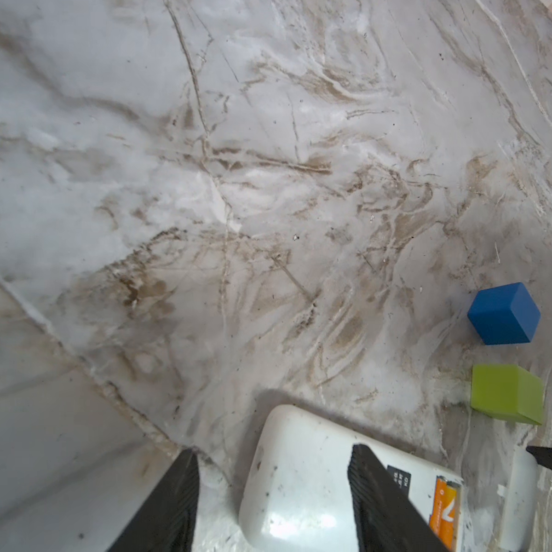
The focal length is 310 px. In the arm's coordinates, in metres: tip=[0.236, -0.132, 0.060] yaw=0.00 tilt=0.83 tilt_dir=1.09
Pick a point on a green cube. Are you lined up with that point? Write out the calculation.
Green cube: pixel (508, 389)
Where the gripper would land if it went straight down: (216, 438)
Error right in the picture ≈ 0.187 m
Error up in the picture ≈ 0.017 m
Picture right, in the arm's axes = (cos(yaw), sin(yaw)) = (cos(0.00), sin(0.00)) = (1.000, 0.000)
Picture up, in the arm's axes = (-sin(yaw), cos(yaw)) = (0.000, 1.000)
Move = error right · picture right + error up · picture up = 0.187 · (1.000, 0.000) + 0.017 · (0.000, 1.000) = (0.187, 0.017) m
Target = tip + move = (0.236, -0.132) + (0.187, 0.017) = (0.423, -0.115) m
Distance to move = √(0.187² + 0.017²) = 0.188 m
Lined up (within 0.02 m)? 0.188 ≥ 0.02, so no
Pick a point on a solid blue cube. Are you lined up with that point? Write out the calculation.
Solid blue cube: pixel (505, 315)
Where the gripper would land if it went straight down: (216, 438)
Error right in the picture ≈ 0.195 m
Error up in the picture ≈ 0.063 m
Picture right, in the arm's axes = (cos(yaw), sin(yaw)) = (cos(0.00), sin(0.00)) = (1.000, 0.000)
Picture up, in the arm's axes = (-sin(yaw), cos(yaw)) = (0.000, 1.000)
Move = error right · picture right + error up · picture up = 0.195 · (1.000, 0.000) + 0.063 · (0.000, 1.000) = (0.195, 0.063) m
Target = tip + move = (0.236, -0.132) + (0.195, 0.063) = (0.431, -0.069) m
Distance to move = √(0.195² + 0.063²) = 0.205 m
Lined up (within 0.02 m)? 0.205 ≥ 0.02, so no
